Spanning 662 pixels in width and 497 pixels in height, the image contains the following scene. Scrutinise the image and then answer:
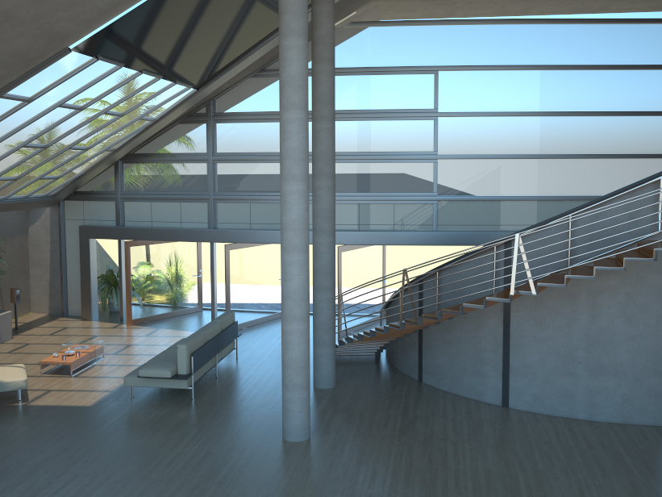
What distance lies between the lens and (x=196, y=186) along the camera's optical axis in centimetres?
1622

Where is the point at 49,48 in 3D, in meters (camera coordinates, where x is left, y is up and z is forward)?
(3.67, 2.61, 9.24)

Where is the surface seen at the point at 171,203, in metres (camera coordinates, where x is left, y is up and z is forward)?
(3.67, 1.03, 16.42)

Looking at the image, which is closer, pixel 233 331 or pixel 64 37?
pixel 64 37

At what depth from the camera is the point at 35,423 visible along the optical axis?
33.8ft

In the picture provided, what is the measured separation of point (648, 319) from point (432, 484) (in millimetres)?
4057

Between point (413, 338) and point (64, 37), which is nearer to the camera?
point (64, 37)

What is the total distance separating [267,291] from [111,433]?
7349mm

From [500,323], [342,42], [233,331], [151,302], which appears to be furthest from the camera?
[151,302]

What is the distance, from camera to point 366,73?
15.2 m

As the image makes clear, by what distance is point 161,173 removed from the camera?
1642 centimetres

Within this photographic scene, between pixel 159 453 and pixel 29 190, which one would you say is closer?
pixel 159 453

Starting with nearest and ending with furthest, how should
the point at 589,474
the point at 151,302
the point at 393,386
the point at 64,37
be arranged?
the point at 589,474 → the point at 64,37 → the point at 393,386 → the point at 151,302

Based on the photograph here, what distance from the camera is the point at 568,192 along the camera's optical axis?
50.1 ft

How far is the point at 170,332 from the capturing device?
52.4 feet

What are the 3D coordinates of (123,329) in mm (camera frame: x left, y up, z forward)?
(4692, -1831, 16237)

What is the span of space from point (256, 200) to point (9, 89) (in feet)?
22.6

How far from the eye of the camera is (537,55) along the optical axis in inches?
589

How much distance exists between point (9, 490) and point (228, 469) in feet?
8.11

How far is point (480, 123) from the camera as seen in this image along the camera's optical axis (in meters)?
15.1

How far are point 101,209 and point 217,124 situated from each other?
12.0 ft

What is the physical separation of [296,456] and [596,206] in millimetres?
5335

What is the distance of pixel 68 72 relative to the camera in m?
10.2
